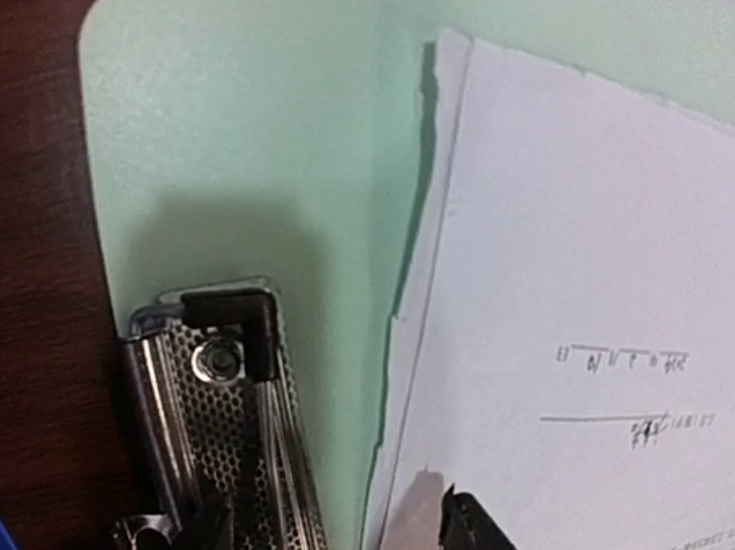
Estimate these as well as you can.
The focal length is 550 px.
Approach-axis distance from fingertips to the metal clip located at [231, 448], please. 0.6 cm.
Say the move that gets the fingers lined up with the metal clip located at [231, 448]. Left 2.0 cm and up 1.3 cm.
